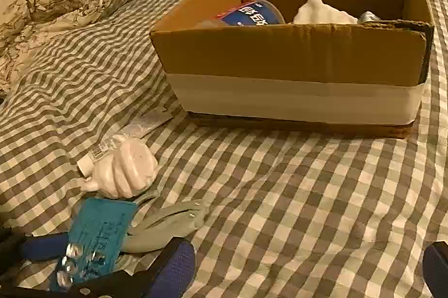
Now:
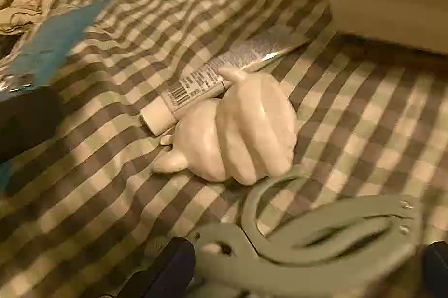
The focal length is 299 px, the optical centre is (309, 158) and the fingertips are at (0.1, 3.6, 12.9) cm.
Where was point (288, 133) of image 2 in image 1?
[148, 170]
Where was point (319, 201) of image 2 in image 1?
[161, 208]
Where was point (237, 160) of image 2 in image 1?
[121, 184]
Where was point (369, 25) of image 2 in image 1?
[195, 106]
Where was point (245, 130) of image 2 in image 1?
[123, 167]
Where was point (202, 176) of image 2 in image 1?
[105, 194]
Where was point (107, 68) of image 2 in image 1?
[59, 134]
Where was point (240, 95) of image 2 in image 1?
[121, 148]
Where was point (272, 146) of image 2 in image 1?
[134, 174]
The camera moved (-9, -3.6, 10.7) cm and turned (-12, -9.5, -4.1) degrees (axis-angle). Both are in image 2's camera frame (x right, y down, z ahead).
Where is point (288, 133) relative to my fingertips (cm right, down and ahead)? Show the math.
Same point in image 1: (148, 170)
Lens distortion: too large to triangulate
Depth by eye ≈ 13.1 cm
Right of the camera = (x − centre x) × depth ÷ focal length = (288 − 309) × 13.1 ÷ 299 = -0.9 cm
Down from the camera = (y − centre y) × depth ÷ focal length = (133 − 158) × 13.1 ÷ 299 = -1.1 cm
Offset = (right, down, depth) − fingertips = (-0.9, -1.1, 13.1) − (0.1, 3.6, 12.9) = (-1.0, -4.7, 0.2) cm
If I closed now, would that point be between the fingertips? no
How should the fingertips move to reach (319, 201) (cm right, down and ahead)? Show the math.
Same point in image 1: (161, 208)
Lens distortion: too large to triangulate
Depth by eye ≈ 14.0 cm
Right of the camera = (x − centre x) × depth ÷ focal length = (319 − 309) × 14.0 ÷ 299 = 0.5 cm
Down from the camera = (y − centre y) × depth ÷ focal length = (201 − 158) × 14.0 ÷ 299 = 2.0 cm
Offset = (right, down, depth) − fingertips = (0.5, 2.0, 14.0) − (0.1, 3.6, 12.9) = (0.4, -1.6, 1.1) cm
If I closed now, would that point be between the fingertips? maybe
